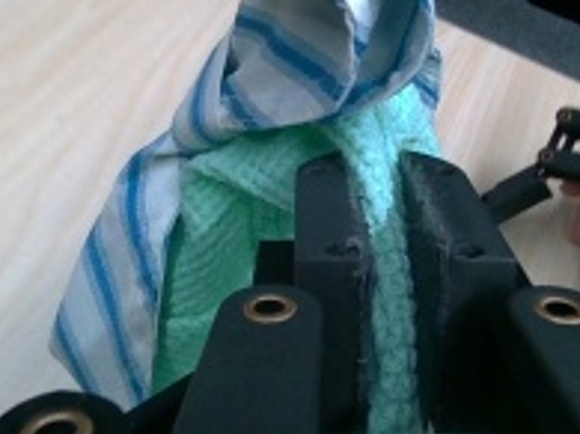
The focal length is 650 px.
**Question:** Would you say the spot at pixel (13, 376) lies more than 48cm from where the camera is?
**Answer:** Nope

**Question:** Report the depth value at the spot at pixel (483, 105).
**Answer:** 38.4cm

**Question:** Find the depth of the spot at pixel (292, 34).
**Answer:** 10.3cm

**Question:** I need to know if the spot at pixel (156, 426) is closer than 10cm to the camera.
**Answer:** Yep

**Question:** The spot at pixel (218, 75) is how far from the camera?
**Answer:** 11.4cm

